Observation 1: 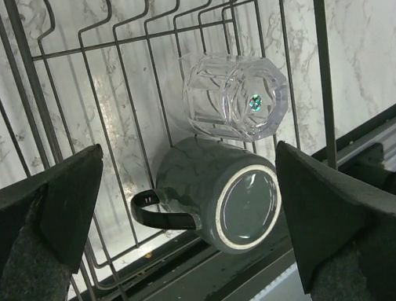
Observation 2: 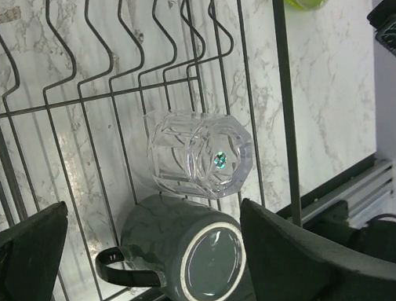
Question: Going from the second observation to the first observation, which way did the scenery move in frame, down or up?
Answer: Up.

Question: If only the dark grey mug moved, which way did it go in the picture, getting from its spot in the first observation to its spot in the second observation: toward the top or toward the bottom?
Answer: Toward the bottom.

